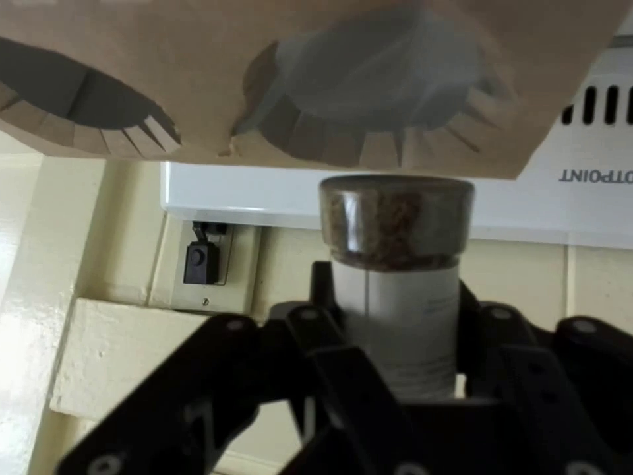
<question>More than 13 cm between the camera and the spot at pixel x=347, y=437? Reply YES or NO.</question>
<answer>NO.</answer>
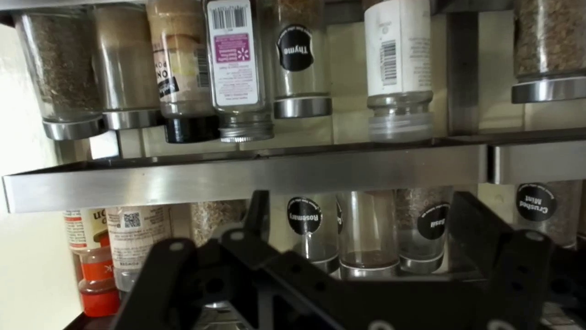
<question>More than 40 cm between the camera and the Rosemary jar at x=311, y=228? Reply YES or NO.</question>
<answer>NO.</answer>
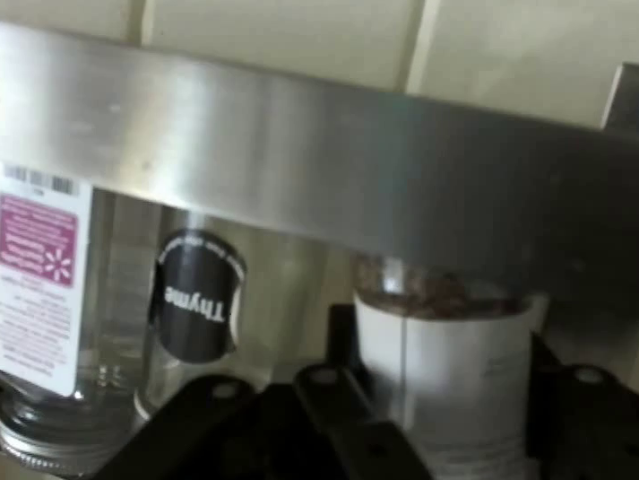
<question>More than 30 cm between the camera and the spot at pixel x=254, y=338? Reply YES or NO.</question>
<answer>NO.</answer>
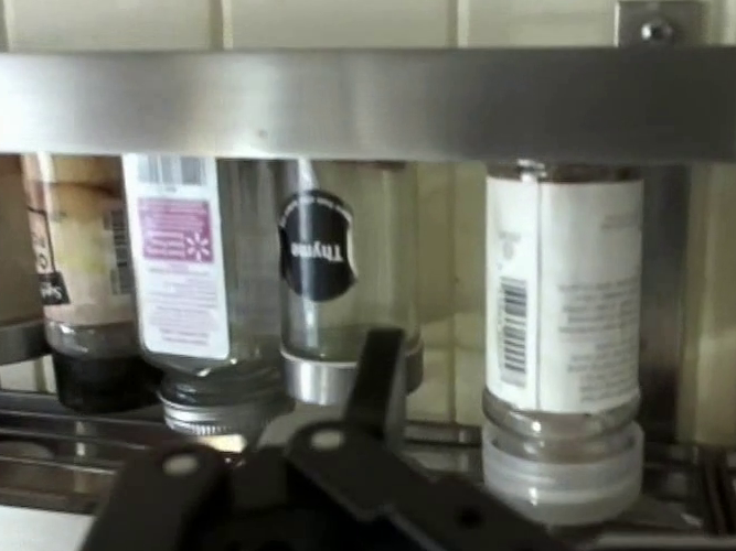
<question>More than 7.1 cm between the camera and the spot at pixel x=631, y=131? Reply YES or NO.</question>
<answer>YES.</answer>
